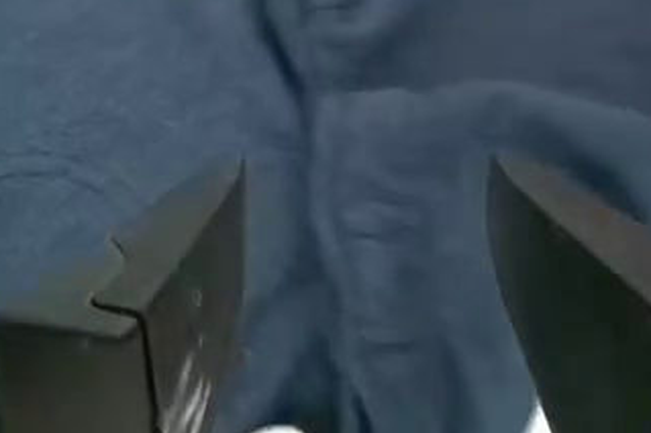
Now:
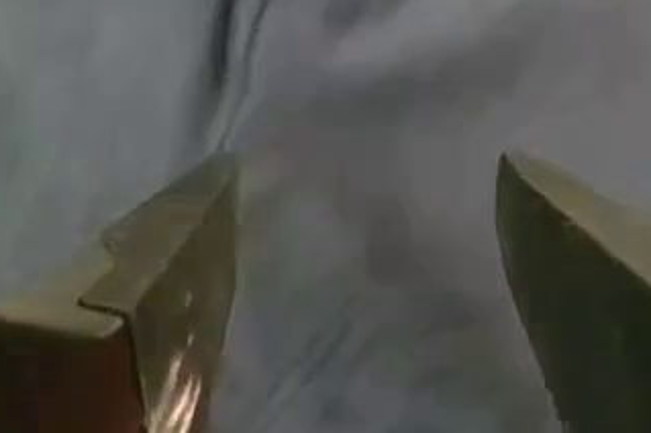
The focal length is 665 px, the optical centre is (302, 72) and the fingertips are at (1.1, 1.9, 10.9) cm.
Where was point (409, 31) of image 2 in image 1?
[379, 5]
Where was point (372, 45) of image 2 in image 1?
[364, 24]
